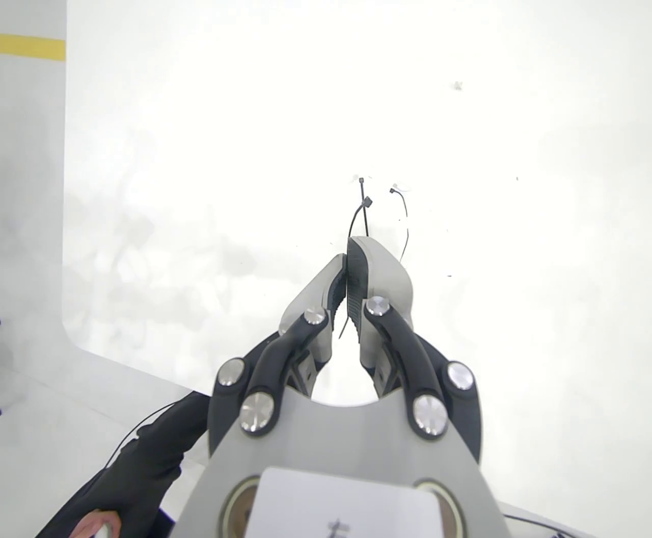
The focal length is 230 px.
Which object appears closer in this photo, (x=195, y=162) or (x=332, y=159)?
(x=332, y=159)

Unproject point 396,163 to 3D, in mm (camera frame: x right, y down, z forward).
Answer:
(52, -91, 234)

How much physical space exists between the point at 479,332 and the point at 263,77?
362mm

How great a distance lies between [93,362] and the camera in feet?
4.356

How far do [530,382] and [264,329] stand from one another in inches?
11.47

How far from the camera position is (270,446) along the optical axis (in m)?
0.051

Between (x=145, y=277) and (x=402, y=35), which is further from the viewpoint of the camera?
(x=145, y=277)

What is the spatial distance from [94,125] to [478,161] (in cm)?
49.3

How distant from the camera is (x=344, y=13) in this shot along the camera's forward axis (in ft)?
0.761

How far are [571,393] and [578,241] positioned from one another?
0.145m

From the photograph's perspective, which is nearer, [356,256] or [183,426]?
[356,256]

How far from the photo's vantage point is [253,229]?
27.4 centimetres

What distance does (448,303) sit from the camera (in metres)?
0.234

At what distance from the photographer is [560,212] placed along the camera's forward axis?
0.682ft

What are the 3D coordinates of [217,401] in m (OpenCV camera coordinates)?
(-0.035, 0.042, 0.063)

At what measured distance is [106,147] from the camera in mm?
312

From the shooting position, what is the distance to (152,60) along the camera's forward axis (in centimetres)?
28.5

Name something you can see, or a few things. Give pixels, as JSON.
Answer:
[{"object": "black zip tie", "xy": [368, 201]}]
